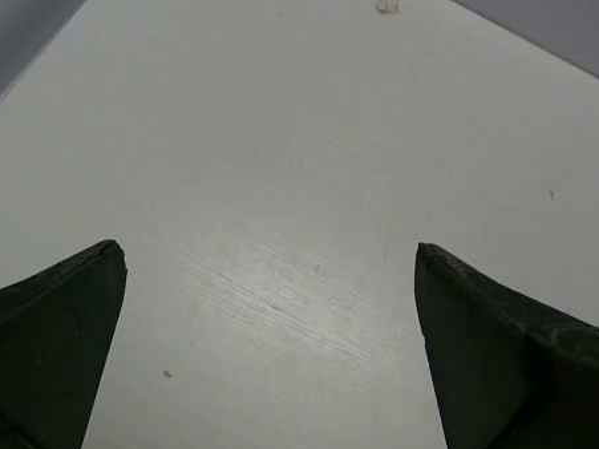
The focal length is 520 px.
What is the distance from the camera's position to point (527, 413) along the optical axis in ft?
0.268

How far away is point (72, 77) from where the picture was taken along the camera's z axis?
0.474m

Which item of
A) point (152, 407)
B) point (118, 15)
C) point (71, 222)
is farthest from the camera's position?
point (118, 15)

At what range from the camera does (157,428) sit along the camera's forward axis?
40.8 centimetres

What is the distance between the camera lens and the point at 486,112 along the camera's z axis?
1.803 ft

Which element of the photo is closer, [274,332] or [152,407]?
[152,407]

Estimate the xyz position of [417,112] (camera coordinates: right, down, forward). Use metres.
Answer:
(0.121, -0.116, 0.533)

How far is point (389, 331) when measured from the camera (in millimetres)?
464

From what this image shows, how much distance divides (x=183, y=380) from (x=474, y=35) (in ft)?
1.544

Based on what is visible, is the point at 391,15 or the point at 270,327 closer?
the point at 270,327

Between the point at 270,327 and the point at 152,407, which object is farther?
the point at 270,327

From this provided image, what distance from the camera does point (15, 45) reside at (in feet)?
1.563

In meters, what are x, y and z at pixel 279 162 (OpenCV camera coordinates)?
(-0.019, -0.058, 0.489)

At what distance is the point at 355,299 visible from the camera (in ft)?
1.528

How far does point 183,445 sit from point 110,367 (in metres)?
0.083

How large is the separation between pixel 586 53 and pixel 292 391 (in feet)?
1.574

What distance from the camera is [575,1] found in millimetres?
524

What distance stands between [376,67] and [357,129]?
0.079m

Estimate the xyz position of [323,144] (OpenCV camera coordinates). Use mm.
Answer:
(23, -78, 503)

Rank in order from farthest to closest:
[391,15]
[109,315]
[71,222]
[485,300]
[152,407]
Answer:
[391,15] > [71,222] > [152,407] > [109,315] > [485,300]

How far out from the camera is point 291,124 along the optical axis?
50.3 centimetres

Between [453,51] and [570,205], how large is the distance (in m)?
0.204

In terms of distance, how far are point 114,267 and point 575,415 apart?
0.112 metres
